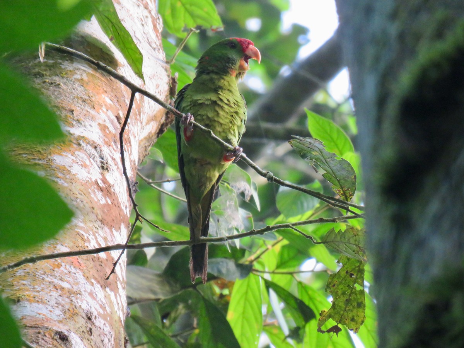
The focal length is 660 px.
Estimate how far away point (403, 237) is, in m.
0.372
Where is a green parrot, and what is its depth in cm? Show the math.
Location: (222, 123)
Endpoints: (191, 278), (226, 39)
Size in pixels = sqrt((226 - 191)^2 + (278 - 39)^2) = 242 px
Physical size: about 30.1 cm
Distance from the camera = focal length * physical size / size in pixels = 660 * 30.1 / 242 = 82.1 cm
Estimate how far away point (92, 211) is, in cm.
56.9
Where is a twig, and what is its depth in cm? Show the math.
Location: (160, 188)
Endpoints: (137, 173), (186, 201)
Size in pixels = sqrt((186 - 137)^2 + (201 - 173)^2) = 56 px
Physical size: about 7.0 cm
Distance from the camera = focal length * physical size / size in pixels = 660 * 7.0 / 56 = 82.5 cm
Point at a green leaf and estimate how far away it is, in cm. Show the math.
Location: (346, 295)
Endpoints: (343, 324), (350, 259)
Size in pixels = sqrt((350 - 343)^2 + (324 - 259)^2) = 65 px
Physical size: about 6.7 cm
Distance from the camera = focal length * physical size / size in pixels = 660 * 6.7 / 65 = 68.0 cm
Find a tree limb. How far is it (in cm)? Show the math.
Location: (299, 83)
Endpoints: (248, 118), (340, 47)
Size in pixels = sqrt((340 - 248)^2 + (118 - 47)^2) = 116 px
Physical size: about 22.9 cm
Distance from the camera = focal length * physical size / size in pixels = 660 * 22.9 / 116 = 130.3 cm
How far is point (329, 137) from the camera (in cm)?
74.1
